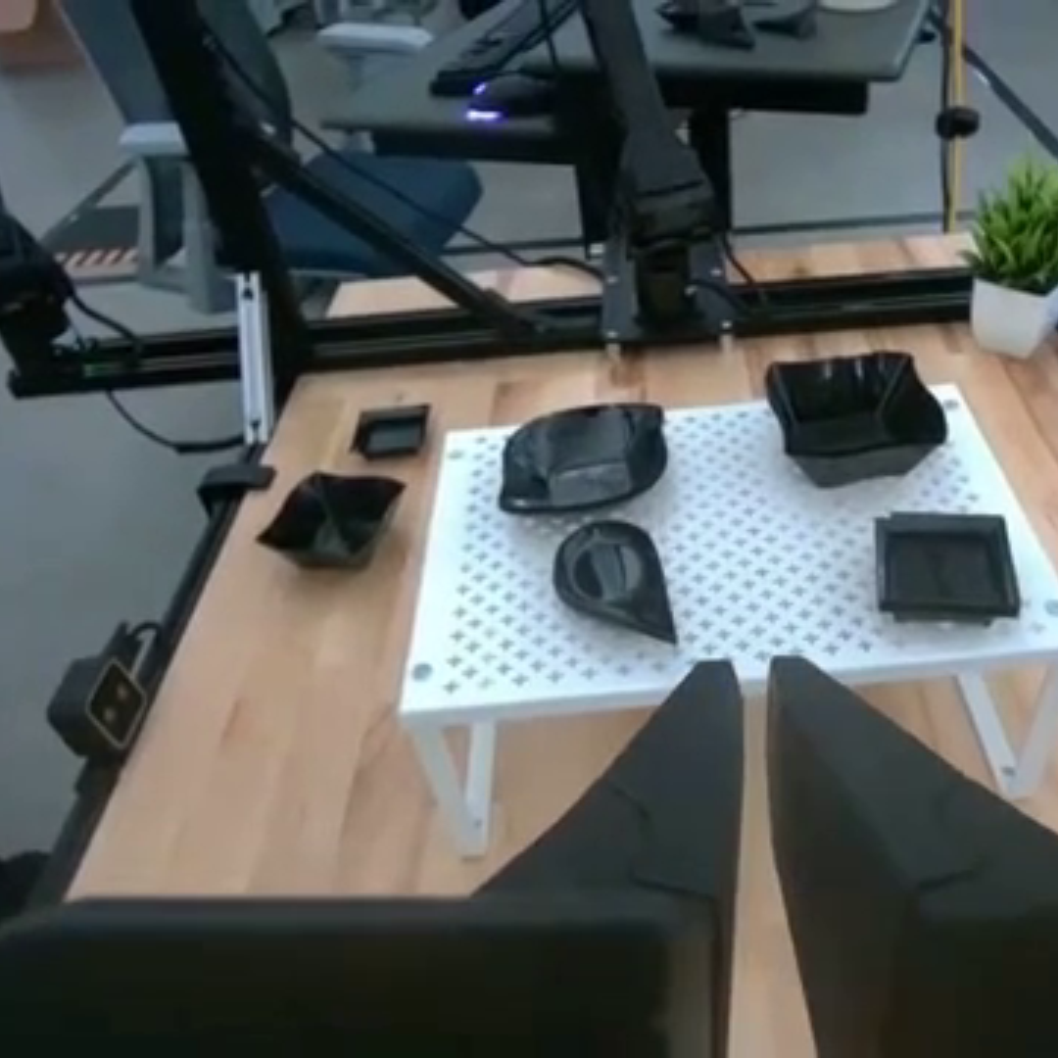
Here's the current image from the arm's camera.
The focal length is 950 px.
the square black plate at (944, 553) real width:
0.062 m.
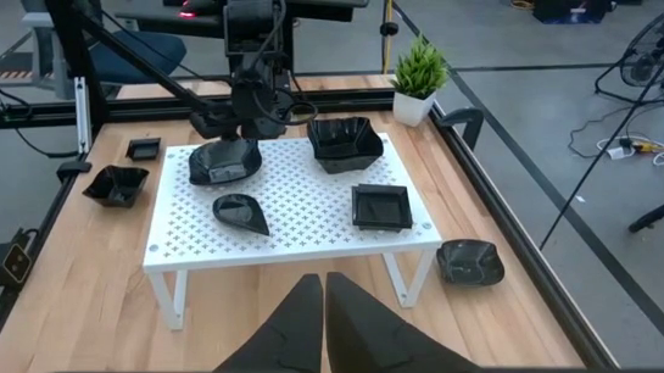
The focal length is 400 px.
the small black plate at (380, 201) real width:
0.064 m.
